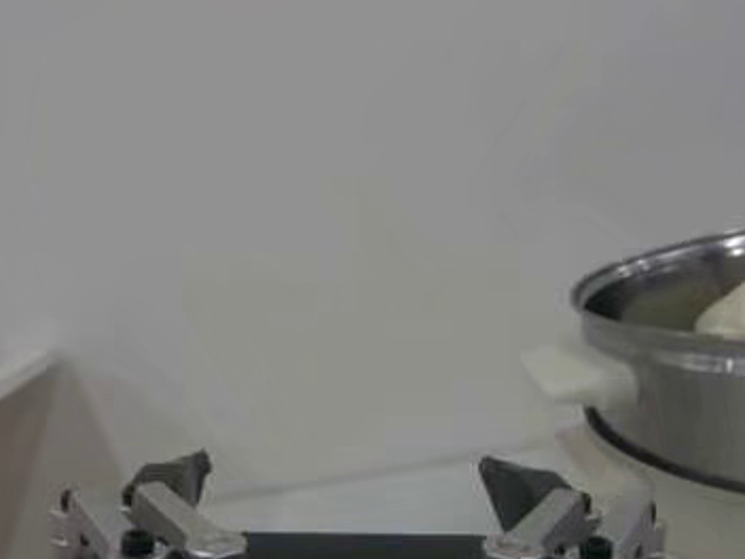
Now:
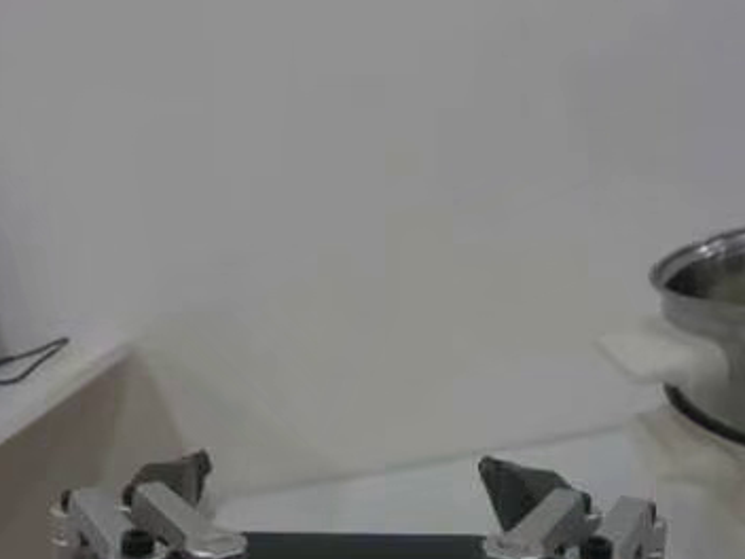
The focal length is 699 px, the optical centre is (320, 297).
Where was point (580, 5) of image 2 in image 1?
[516, 23]
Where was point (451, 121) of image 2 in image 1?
[388, 134]
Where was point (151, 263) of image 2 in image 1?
[81, 270]
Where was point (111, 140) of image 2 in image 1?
[41, 143]
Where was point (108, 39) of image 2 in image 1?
[40, 38]
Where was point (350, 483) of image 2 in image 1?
[282, 497]
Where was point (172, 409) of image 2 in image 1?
[101, 421]
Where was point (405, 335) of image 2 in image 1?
[339, 348]
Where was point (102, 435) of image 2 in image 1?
[27, 446]
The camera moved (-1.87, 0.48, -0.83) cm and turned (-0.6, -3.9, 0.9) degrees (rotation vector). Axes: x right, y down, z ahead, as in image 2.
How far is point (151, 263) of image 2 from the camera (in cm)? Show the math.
In image 1: (81, 270)
Lens distortion: small
With the camera's turn undone = (81, 270) rotated by (0.6, 3.9, -0.9) degrees = (132, 267)
Parallax in x = 132 − 151 = -19 px
Pixels from centre = 132 − 320 = -188 px
Depth = (focal length × move right − pixels from centre × move ahead) / parallax = (699 × (-1.87) − (-188) × (-0.83)) / (-19) = (-1307.13 − 156.04) / (-19) = -1463.17 / (-19) = 77.0 cm
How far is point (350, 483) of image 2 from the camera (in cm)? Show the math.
In image 1: (282, 497)
Lens distortion: small
With the camera's turn undone = (282, 497) rotated by (0.6, 3.9, -0.9) degrees = (333, 489)
Parallax in x = 333 − 350 = -17 px
Pixels from centre = 333 − 320 = 13 px
Depth = (focal length × move right − pixels from centre × move ahead) / parallax = (699 × (-1.87) − 13 × (-0.83)) / (-17) = (-1307.13 − (-10.79)) / (-17) = -1296.34 / (-17) = 76.3 cm
